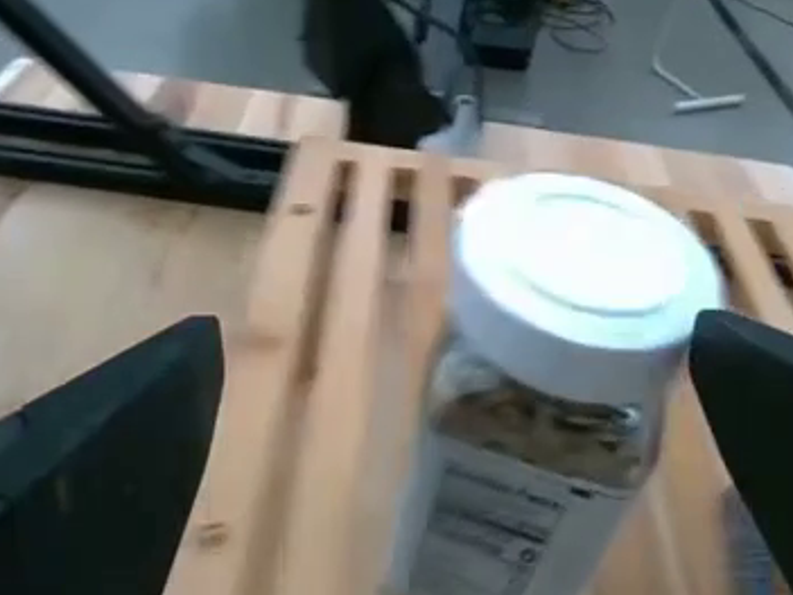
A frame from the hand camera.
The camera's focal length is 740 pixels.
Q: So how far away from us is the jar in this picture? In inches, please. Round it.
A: 4
